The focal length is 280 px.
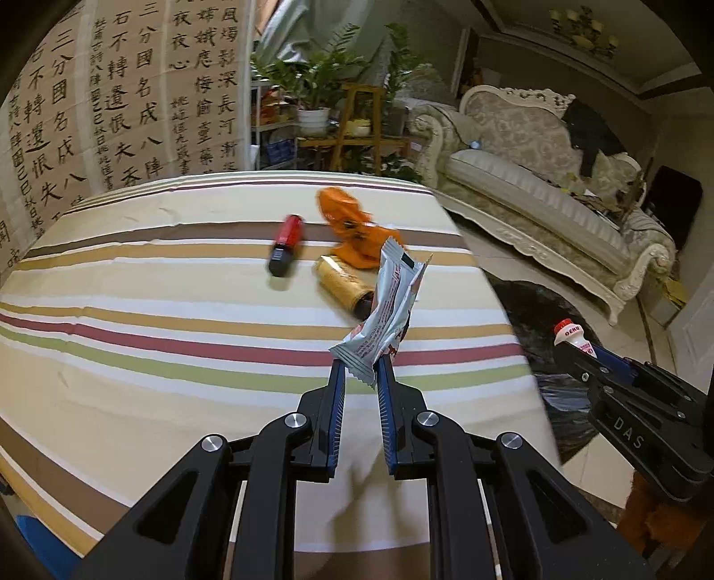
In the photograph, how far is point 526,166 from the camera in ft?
5.028

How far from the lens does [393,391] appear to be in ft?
0.307

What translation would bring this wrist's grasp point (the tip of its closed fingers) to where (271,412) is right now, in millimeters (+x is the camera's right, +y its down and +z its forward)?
(-51, 31, 15)

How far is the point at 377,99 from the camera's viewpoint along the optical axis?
1.000 m

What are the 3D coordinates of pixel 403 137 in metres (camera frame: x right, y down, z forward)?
(0.230, -0.858, 1.259)

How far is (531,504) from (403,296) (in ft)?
0.349

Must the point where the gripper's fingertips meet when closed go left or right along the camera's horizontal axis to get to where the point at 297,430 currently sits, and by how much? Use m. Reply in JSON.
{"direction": "left", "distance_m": 0.018}

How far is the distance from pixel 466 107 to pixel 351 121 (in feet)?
4.264

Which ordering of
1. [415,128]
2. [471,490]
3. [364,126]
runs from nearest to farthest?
[471,490] < [364,126] < [415,128]

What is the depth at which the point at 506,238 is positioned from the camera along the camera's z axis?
1438 mm

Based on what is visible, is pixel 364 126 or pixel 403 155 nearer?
pixel 364 126

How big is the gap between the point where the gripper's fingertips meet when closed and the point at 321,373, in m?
0.046

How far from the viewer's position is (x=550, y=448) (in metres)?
0.136

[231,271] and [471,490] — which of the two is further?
[231,271]

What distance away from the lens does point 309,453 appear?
0.219 feet

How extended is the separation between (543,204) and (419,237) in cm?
134.2

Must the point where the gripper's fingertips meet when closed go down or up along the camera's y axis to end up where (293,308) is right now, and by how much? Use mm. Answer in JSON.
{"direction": "up", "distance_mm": 28}

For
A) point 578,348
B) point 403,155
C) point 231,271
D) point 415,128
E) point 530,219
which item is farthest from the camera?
point 403,155

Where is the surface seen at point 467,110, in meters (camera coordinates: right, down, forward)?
(0.864, -1.513, 1.689)

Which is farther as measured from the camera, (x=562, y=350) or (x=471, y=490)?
(x=562, y=350)

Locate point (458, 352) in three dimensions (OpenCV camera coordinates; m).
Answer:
(0.072, 0.039, 0.190)

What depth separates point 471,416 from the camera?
0.154 m

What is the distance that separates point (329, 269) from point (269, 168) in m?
1.374

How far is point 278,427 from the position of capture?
2.82 inches

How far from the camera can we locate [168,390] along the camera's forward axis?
139 millimetres

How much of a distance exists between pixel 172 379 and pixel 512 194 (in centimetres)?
159.6

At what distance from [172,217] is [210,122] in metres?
0.767
